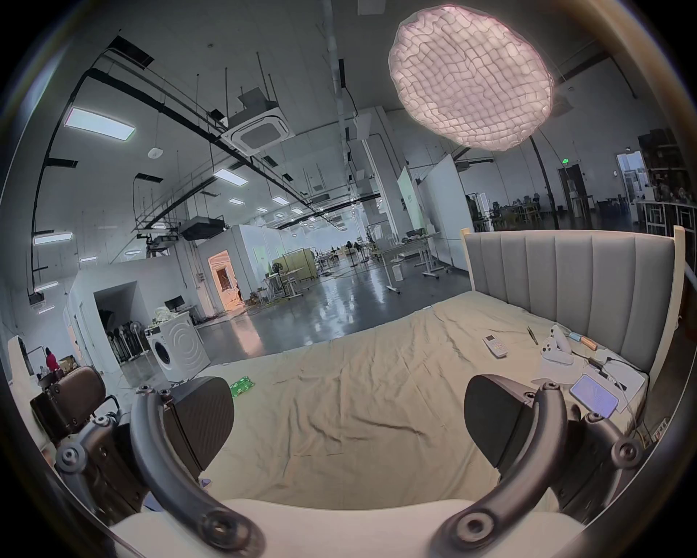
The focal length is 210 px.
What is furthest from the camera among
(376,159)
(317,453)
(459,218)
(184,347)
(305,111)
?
(376,159)

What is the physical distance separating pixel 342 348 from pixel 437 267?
3398 mm

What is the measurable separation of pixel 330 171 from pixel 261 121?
18.033 feet

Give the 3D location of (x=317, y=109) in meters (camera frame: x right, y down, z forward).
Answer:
(-0.922, -5.040, 4.740)

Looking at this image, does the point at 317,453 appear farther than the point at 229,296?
No

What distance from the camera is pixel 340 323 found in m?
2.862

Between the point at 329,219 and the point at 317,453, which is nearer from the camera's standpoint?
the point at 317,453

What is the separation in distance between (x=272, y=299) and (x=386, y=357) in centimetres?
628.7

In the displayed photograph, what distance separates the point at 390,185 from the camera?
19.229 feet

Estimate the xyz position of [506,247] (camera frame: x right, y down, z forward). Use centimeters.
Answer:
(71.0, -14.0, 74.5)

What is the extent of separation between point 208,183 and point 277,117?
2.997m

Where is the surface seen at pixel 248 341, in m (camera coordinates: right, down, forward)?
(-1.754, 1.088, 3.230)

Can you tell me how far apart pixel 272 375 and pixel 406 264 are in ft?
16.729

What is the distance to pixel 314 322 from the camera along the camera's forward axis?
3280mm

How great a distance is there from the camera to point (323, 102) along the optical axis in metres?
4.481

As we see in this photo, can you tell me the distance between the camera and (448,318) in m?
0.953

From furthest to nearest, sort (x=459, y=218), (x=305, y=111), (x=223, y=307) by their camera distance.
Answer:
1. (x=223, y=307)
2. (x=305, y=111)
3. (x=459, y=218)

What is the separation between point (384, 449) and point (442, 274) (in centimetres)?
349.4

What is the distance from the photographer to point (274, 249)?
291.33 inches

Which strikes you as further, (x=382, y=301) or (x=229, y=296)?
(x=229, y=296)

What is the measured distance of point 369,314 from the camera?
9.330 feet

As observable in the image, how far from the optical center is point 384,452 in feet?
1.282

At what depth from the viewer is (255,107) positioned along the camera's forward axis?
2.280 metres
